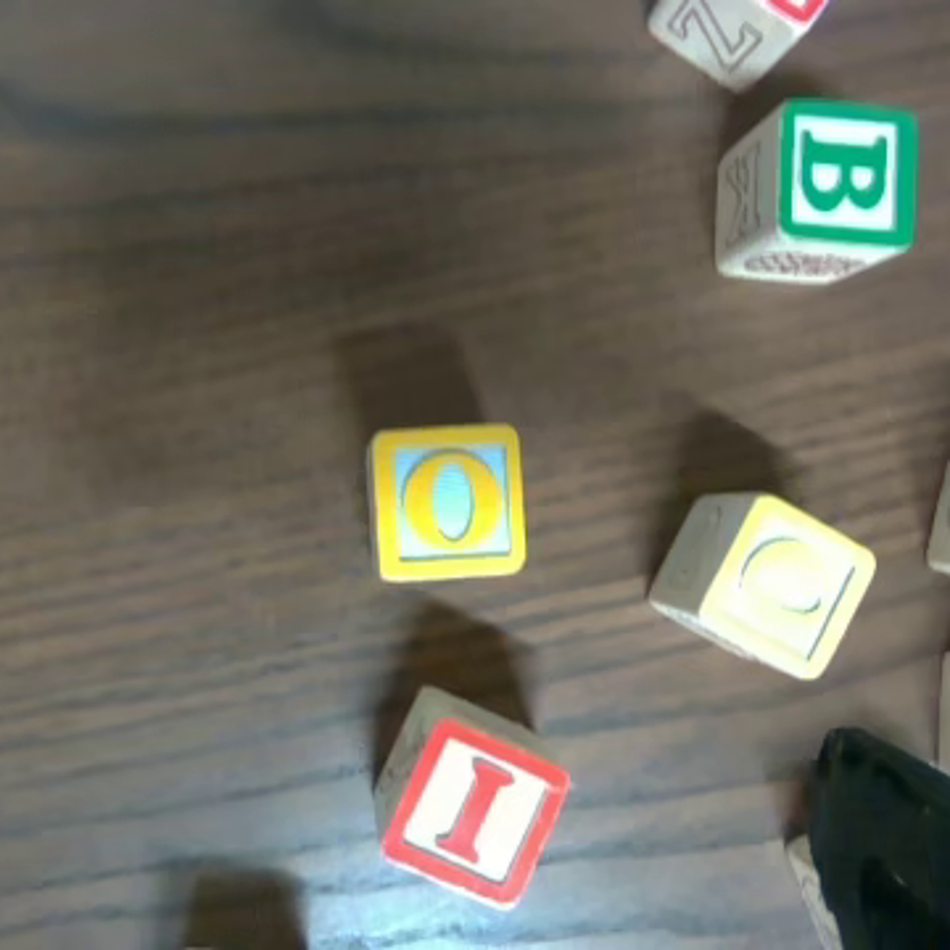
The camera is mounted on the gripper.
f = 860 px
If you crop this photo from the bottom edge upward, is the yellow-faced cube at [447, 513] the last of the two to be cut away, compared with the green-faced cube at [822, 167]? Return JSON.
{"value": "no"}
One person says the green-faced cube at [822, 167] is left of the yellow-faced cube at [447, 513] in the camera view; another says right. Which word did the mistaken person use: right or left? Return JSON.
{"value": "left"}
After a quarter turn counterclockwise, is the yellow-faced cube at [447, 513] below or above the green-faced cube at [822, 167]? Return JSON.
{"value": "below"}
Using screen coordinates where y increases downward, is the dy needed to move a cursor from the green-faced cube at [822, 167] to the yellow-faced cube at [447, 513] positive or negative? Return JSON.
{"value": "positive"}
